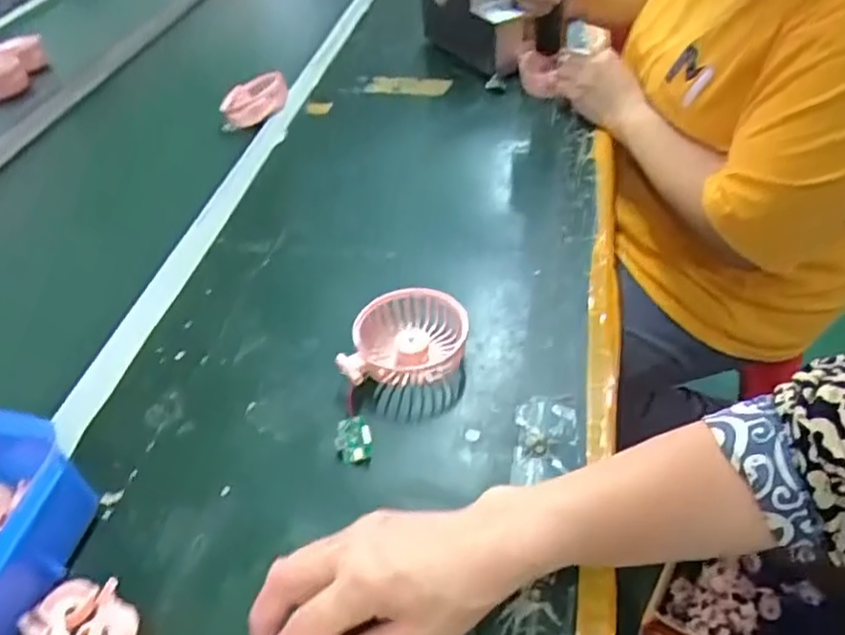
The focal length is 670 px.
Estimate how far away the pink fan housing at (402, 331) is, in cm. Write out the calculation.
Edge pixels: (336, 355), (464, 355)
True size ≈ 10.5 cm
Size in pixels = 464 - 336 = 128 px
Distance = focal length · true size / size in pixels = 670 · 10.5 / 128 = 55.0 cm
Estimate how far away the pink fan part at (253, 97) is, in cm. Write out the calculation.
Edge pixels: (222, 114), (287, 86)
True size ≈ 9.7 cm
Size in pixels = √((287 - 222)² + (114 - 86)²) = 71 px
Distance = focal length · true size / size in pixels = 670 · 9.7 / 71 = 91.5 cm
